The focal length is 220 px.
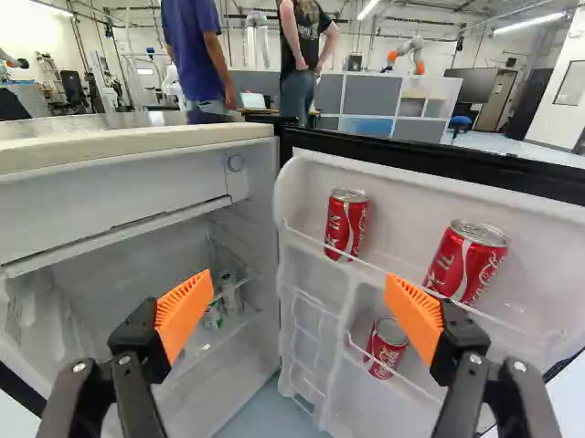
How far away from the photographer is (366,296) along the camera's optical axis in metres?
0.37

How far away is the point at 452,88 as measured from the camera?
319.8 cm

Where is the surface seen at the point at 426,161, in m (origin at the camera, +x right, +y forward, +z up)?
(0.155, 0.269, 0.081)

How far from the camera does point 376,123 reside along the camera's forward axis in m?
3.42

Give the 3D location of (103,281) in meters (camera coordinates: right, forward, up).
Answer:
(-0.526, 0.580, -0.145)

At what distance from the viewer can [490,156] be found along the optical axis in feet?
0.75

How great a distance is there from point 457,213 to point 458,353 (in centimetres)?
20.7

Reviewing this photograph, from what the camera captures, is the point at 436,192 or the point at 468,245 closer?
the point at 468,245

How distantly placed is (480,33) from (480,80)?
4.392ft

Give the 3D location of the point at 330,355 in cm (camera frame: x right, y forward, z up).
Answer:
(6.3, 46.3, -27.1)

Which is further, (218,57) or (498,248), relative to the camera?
(218,57)

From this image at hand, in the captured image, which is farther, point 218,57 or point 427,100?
point 427,100

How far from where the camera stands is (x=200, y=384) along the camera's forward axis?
2.315 feet

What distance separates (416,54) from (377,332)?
425.4 centimetres

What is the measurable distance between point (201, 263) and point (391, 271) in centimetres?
68.4

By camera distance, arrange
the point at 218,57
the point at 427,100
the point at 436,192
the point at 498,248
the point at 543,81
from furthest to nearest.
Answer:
the point at 543,81
the point at 427,100
the point at 218,57
the point at 436,192
the point at 498,248

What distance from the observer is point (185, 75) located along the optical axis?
154.6 centimetres

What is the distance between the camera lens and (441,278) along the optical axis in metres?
0.25

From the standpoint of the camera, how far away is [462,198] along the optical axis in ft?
0.84

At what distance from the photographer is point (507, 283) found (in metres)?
0.25

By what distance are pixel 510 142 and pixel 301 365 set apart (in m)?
7.99

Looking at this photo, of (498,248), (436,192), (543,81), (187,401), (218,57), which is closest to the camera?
(498,248)

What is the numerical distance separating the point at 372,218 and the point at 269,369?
0.69 m
